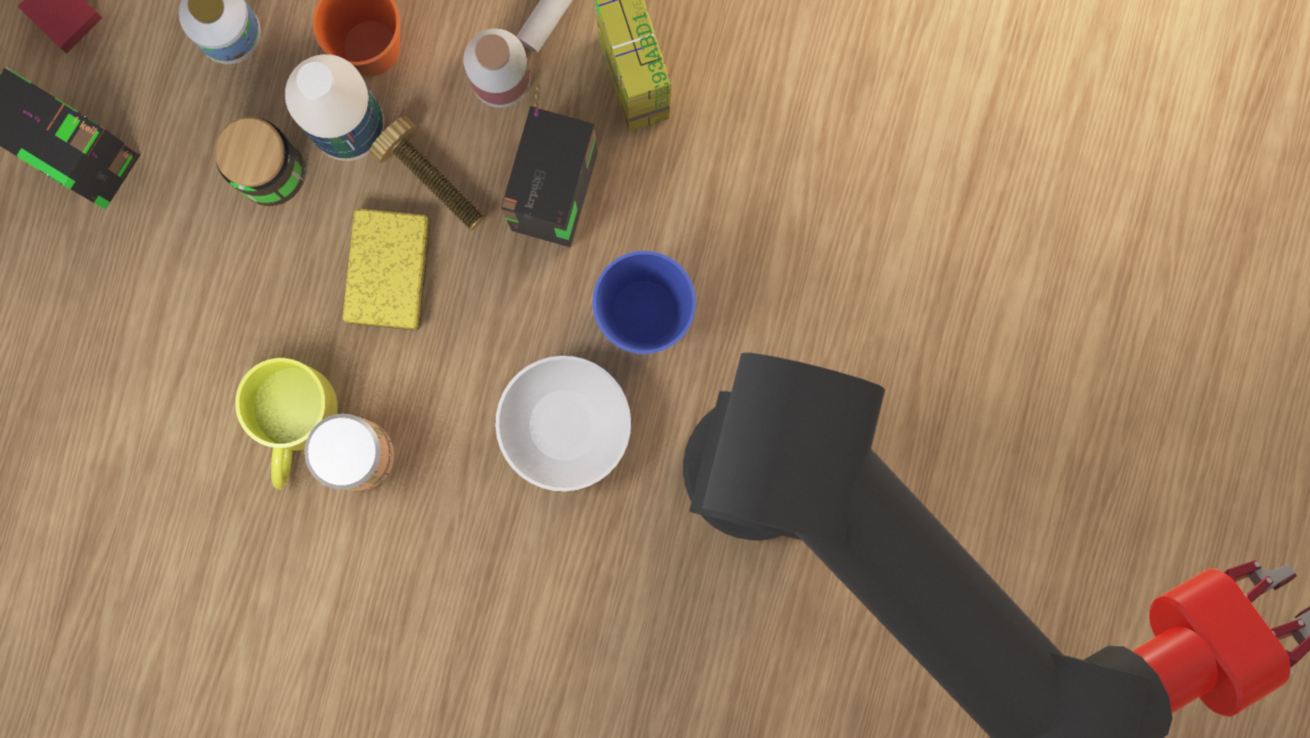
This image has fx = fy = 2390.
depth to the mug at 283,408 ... 2.19 meters
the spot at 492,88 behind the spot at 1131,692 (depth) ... 0.47 meters
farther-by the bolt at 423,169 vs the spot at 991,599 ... 0.54 meters
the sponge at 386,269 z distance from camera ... 2.17 meters
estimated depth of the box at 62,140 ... 2.05 meters
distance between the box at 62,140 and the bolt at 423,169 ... 0.33 meters
